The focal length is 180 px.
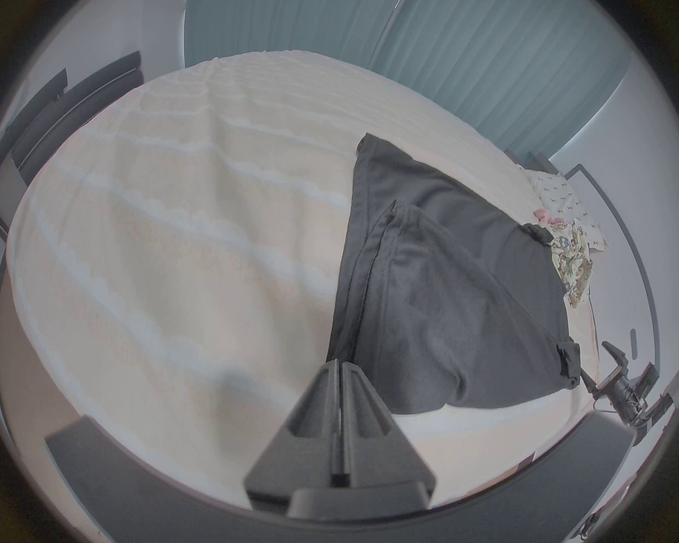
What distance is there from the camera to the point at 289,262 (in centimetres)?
11.5

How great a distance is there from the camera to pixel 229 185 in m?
0.123

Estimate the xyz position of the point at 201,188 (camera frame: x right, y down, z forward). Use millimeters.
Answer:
(-105, -63, 113)

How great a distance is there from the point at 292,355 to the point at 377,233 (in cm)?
10.6

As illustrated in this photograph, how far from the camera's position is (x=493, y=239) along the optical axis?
0.211 metres

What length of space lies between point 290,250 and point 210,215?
62 mm

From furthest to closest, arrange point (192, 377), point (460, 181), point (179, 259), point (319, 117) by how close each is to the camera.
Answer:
point (460, 181), point (319, 117), point (179, 259), point (192, 377)

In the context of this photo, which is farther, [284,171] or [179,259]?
[284,171]

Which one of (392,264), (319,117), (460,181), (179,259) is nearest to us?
(179,259)

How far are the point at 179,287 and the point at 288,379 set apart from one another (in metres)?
0.079

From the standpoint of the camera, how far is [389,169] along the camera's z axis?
0.619ft

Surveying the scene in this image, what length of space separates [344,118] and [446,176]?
7.08 inches

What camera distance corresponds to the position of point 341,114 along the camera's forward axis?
0.241m

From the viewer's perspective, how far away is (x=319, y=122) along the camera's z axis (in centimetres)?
20.9

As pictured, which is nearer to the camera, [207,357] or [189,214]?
[207,357]

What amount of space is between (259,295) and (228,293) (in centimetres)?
1.7

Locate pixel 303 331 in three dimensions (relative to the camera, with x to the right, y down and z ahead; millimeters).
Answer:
(-20, 33, 99)

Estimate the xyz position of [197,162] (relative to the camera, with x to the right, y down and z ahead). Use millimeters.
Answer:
(-123, -95, 121)

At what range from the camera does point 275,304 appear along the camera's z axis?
0.325 feet

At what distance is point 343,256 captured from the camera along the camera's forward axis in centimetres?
13.1

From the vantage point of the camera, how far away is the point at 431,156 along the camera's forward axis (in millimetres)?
269

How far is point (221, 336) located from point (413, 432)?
13.1 centimetres

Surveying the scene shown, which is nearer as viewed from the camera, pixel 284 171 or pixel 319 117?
pixel 284 171
